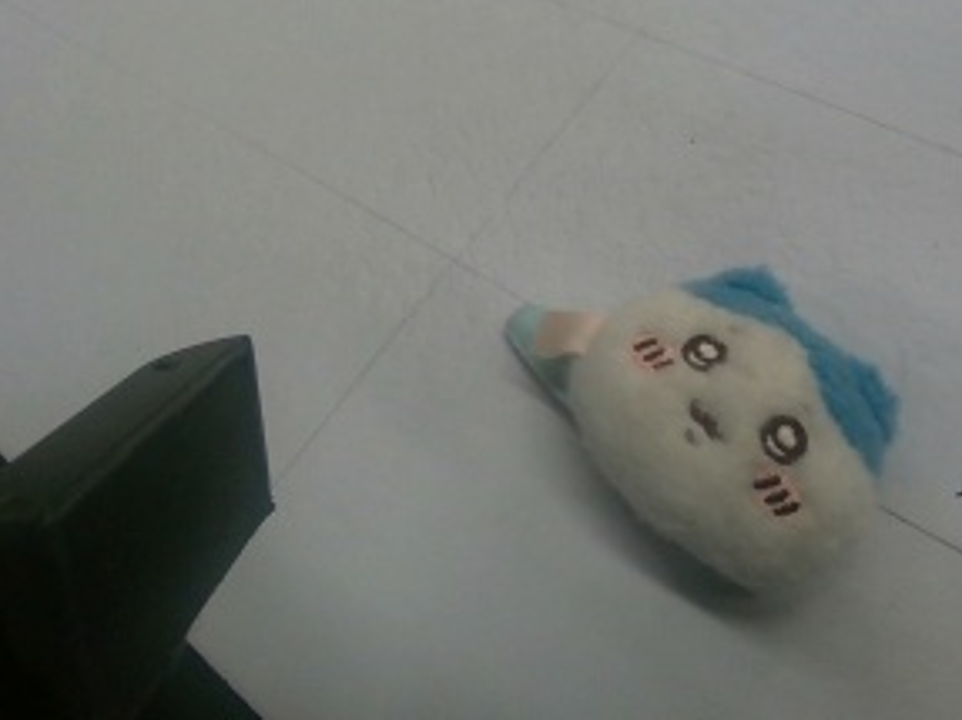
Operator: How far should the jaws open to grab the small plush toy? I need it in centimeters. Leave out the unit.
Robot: 6.0
